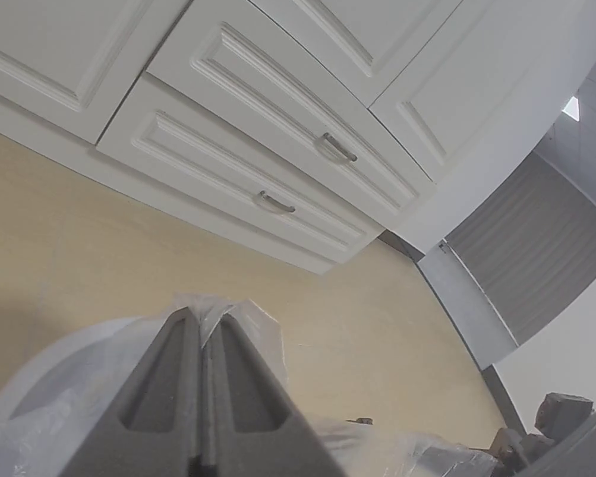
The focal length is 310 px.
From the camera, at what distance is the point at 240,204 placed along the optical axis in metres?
0.673

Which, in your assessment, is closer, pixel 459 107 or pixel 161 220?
pixel 161 220

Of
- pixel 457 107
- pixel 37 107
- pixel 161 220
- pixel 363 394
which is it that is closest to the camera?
pixel 37 107

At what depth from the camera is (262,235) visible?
2.599ft

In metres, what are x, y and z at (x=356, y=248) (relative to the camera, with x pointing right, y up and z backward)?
(0.177, -0.033, -0.981)

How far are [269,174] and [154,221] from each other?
261 mm

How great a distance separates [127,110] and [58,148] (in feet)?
0.545

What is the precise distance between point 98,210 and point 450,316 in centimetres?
246.8

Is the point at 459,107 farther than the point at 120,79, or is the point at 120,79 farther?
the point at 459,107

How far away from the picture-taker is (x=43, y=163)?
42.2 centimetres

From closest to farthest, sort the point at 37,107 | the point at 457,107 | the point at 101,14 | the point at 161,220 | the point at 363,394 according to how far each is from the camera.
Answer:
the point at 101,14 < the point at 37,107 < the point at 161,220 < the point at 457,107 < the point at 363,394

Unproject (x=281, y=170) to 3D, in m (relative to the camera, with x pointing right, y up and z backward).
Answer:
(-0.031, 0.140, -0.635)

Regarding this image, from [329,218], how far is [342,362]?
1.227ft

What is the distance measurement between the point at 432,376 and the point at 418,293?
76.7cm

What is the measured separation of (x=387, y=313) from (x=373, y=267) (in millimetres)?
309

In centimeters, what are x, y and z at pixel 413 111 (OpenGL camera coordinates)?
(27.0, 26.4, -65.7)

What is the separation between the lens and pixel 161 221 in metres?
0.611

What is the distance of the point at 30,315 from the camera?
29.8 cm

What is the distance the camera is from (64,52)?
308 millimetres

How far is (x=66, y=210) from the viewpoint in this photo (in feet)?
1.387

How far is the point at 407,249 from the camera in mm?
2347

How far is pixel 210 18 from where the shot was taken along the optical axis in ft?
1.163
